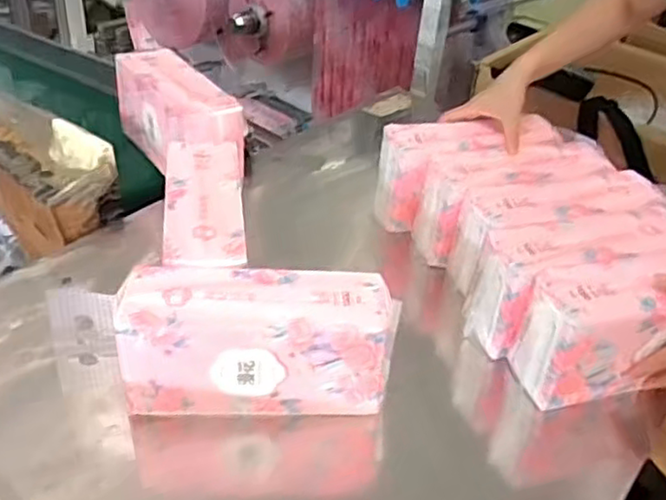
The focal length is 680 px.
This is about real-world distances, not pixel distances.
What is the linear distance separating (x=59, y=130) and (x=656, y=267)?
2.651 ft

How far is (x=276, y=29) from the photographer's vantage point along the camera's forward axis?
215.1cm

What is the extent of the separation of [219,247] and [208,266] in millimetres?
33

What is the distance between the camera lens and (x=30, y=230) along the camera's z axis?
3.332 feet

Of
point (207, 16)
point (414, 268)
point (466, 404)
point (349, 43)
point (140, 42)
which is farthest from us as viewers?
point (140, 42)

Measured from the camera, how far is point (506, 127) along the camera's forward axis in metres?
0.955

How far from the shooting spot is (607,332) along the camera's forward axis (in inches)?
26.71

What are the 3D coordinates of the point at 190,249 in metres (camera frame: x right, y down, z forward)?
(-0.147, 0.000, 0.703)

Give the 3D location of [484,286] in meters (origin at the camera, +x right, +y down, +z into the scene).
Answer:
(0.174, 0.042, 0.779)

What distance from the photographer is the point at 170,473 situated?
2.389 ft

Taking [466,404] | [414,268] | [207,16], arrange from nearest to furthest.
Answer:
[466,404], [414,268], [207,16]

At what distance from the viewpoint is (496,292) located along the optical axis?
0.753 metres

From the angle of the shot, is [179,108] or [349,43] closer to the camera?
[179,108]

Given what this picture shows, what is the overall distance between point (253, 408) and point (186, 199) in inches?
9.88

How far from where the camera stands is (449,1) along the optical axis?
5.228 feet

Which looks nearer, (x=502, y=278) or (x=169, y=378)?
(x=169, y=378)

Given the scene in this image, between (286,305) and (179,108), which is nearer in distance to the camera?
(286,305)

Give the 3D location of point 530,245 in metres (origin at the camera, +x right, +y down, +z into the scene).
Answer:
(0.222, -0.005, 0.762)

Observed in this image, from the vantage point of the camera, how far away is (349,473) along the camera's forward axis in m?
0.750

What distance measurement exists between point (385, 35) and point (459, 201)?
1180 mm

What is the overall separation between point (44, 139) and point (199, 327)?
1.788ft

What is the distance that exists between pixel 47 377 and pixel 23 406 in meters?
0.040

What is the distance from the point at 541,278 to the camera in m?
0.707
